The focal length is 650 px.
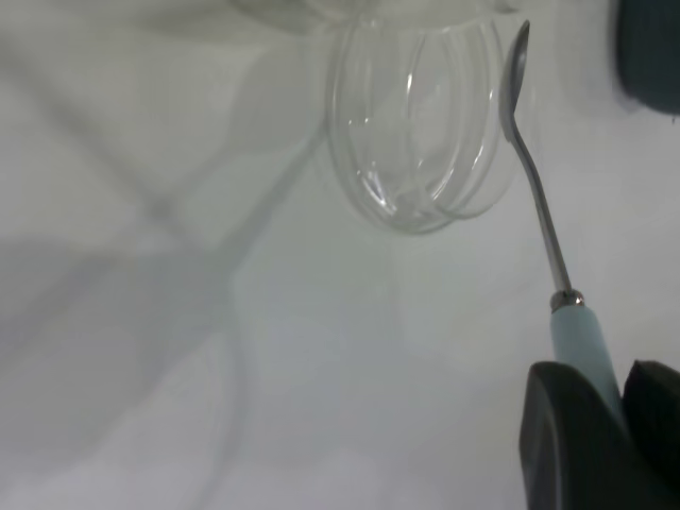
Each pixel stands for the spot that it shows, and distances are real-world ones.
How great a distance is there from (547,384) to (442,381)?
0.589 ft

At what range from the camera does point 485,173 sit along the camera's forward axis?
0.283 m

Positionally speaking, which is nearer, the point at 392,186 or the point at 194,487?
the point at 194,487

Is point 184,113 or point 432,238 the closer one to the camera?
point 184,113

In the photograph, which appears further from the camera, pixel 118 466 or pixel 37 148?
pixel 118 466

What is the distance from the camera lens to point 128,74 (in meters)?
0.160

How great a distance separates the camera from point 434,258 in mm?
268

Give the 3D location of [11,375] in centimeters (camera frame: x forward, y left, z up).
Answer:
(15.4, 7.9, -2.6)

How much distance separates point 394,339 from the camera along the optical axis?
25.9 cm

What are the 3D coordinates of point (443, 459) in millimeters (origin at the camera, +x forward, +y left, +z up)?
(305, -45, -92)

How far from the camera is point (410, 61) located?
233 millimetres

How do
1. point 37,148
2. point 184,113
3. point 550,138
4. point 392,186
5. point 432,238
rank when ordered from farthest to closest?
1. point 550,138
2. point 432,238
3. point 392,186
4. point 184,113
5. point 37,148

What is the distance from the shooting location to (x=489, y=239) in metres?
0.296

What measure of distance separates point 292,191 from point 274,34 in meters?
0.047

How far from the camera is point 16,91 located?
143 mm

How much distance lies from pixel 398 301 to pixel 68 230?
134mm

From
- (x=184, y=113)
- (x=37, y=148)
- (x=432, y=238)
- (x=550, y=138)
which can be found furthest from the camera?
(x=550, y=138)

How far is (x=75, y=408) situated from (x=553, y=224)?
0.827 feet

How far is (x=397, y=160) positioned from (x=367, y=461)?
12.0 cm

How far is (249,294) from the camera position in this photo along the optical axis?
0.658 ft

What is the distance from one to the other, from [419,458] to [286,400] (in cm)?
9.4

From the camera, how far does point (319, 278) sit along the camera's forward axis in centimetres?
22.2

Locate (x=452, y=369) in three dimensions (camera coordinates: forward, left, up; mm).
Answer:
(295, -47, -48)
